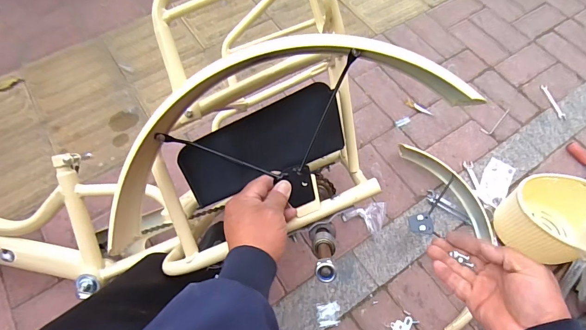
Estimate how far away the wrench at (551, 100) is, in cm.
105.3
